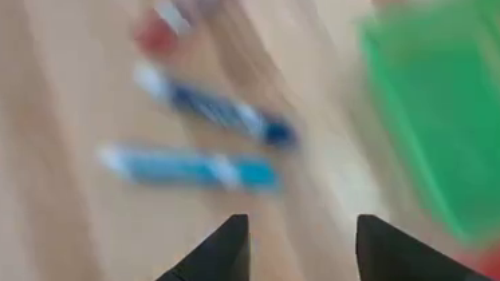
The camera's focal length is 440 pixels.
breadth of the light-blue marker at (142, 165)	0.9 inches
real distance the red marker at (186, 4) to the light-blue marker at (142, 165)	5.2 inches
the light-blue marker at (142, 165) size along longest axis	4.9 inches
